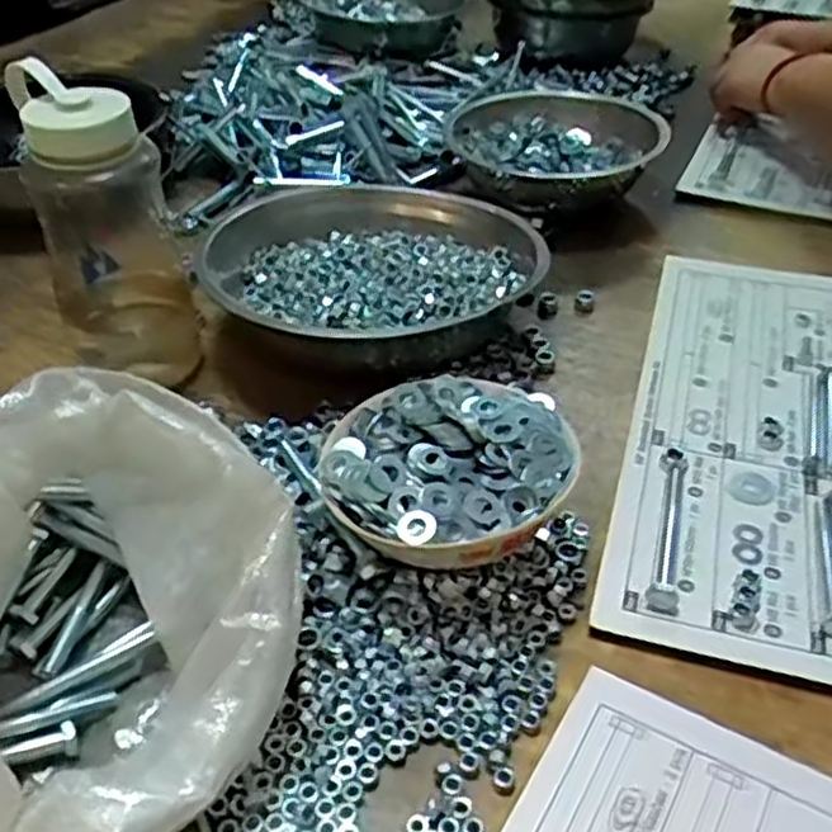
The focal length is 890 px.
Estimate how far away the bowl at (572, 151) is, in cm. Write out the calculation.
Endpoints: (443, 136), (672, 136)
Real size ≈ 21.9 cm
Apparent size = 672 - 443 = 229 px
Depth = focal length * real size / apparent size = 890 * 21.9 / 229 = 85.1 cm
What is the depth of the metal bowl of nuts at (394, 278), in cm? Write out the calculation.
Endpoints: (195, 272), (548, 272)
Real size ≈ 27.2 cm
Apparent size = 548 - 195 = 353 px
Depth = focal length * real size / apparent size = 890 * 27.2 / 353 = 68.6 cm
